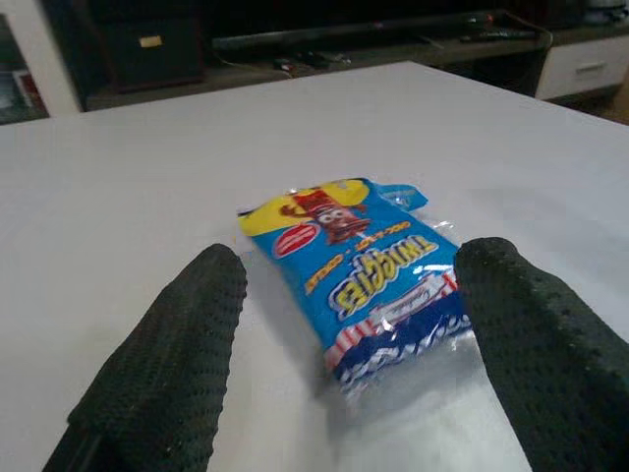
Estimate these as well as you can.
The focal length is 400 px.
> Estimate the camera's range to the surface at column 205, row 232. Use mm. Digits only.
309
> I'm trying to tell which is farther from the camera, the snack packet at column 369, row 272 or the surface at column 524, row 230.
surface at column 524, row 230
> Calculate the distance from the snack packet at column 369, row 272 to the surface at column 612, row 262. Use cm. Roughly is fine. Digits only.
18
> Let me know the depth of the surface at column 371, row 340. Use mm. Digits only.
181
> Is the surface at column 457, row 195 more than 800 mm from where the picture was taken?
no
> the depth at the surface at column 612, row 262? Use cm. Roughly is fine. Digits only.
27
